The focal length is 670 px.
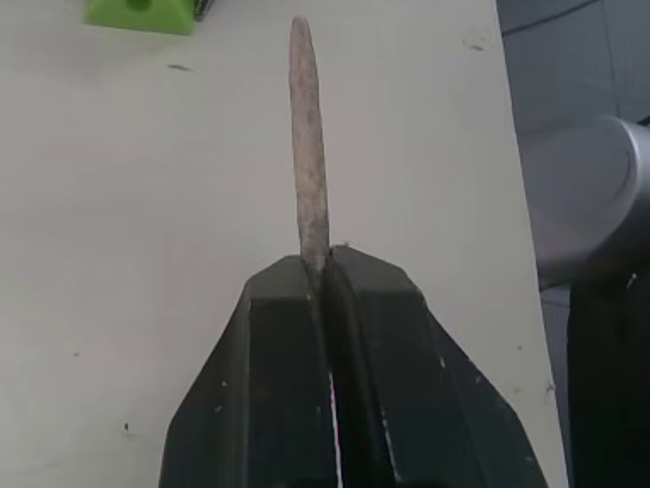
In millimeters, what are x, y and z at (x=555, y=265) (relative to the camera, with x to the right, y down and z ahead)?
(127, 11, 387)

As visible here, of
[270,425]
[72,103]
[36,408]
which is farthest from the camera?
[72,103]

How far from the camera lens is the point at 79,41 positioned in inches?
7.15

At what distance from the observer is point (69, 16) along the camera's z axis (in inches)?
7.28

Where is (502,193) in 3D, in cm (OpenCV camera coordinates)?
(4.9, -1.4, 19.3)

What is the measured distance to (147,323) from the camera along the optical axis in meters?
0.15

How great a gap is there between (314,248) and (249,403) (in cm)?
3.6

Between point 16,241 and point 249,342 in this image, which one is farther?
point 16,241

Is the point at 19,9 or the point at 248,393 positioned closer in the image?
the point at 248,393

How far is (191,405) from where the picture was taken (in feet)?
0.23

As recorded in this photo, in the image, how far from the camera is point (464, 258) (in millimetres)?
180

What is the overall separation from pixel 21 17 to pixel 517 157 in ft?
0.49

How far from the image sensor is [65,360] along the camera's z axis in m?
0.14

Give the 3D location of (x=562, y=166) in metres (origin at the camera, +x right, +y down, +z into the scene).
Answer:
(0.135, -0.045, 0.398)

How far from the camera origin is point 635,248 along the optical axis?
0.37 meters

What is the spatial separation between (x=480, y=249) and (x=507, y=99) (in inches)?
2.23

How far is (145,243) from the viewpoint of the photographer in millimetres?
158

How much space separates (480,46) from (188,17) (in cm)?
9.5

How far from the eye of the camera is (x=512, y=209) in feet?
0.63

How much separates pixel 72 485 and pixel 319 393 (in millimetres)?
90

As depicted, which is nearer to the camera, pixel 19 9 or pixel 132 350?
pixel 132 350

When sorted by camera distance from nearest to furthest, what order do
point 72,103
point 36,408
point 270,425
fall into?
point 270,425 → point 36,408 → point 72,103
